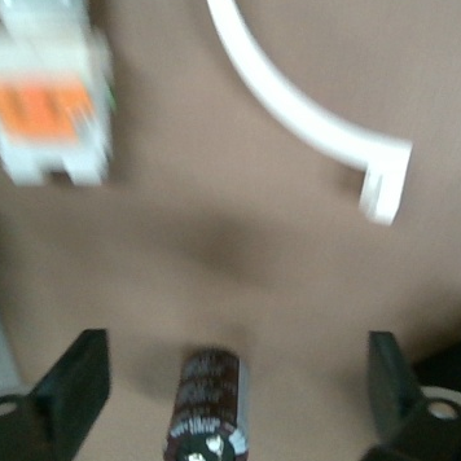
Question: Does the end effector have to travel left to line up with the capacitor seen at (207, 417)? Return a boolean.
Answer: true

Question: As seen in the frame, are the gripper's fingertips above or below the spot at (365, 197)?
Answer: below

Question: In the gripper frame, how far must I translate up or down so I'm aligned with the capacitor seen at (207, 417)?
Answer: down: 2.2 cm

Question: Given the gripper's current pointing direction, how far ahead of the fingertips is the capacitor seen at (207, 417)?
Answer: about 0.5 cm

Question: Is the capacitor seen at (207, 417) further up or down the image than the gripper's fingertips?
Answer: down

